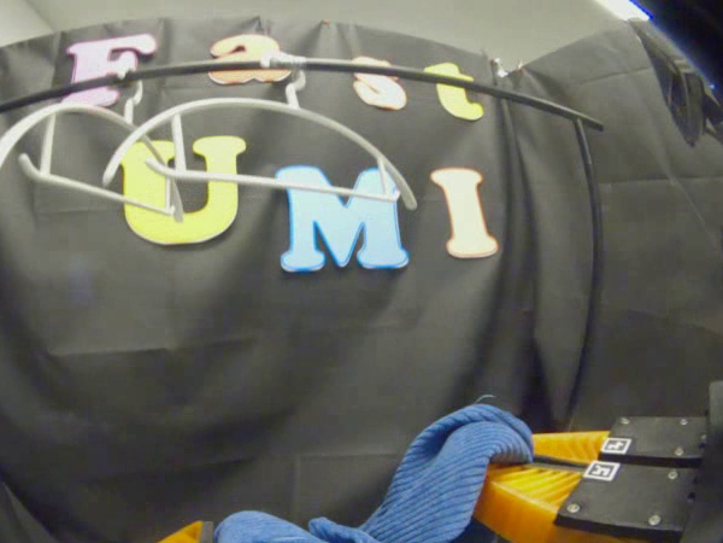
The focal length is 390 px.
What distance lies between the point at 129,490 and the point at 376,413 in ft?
2.096

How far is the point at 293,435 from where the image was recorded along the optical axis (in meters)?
0.812

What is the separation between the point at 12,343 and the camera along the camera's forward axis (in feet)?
1.914

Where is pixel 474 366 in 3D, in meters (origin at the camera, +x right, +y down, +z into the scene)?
(0.309, 0.259, 0.960)

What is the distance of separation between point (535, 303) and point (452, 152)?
51.3 cm

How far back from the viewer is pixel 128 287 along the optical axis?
0.729m

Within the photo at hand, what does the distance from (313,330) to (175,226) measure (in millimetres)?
432

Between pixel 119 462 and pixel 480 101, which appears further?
pixel 480 101

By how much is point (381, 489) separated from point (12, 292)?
1.045 meters

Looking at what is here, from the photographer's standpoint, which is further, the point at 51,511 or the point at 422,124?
the point at 422,124

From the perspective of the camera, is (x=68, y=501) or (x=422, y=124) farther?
(x=422, y=124)

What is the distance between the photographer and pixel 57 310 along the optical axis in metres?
0.644

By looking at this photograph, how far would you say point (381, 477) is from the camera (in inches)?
32.07

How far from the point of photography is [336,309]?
3.024 ft

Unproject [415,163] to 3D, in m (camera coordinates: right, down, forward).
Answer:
(0.168, -0.338, 1.045)

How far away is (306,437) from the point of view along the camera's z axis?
0.816m

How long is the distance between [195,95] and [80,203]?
1.551ft

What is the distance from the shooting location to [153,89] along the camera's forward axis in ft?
2.819

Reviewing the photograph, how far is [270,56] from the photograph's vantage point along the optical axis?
0.367 meters

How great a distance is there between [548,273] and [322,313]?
652 mm

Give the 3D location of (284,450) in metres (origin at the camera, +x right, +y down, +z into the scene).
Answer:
(-0.154, 0.470, 0.796)
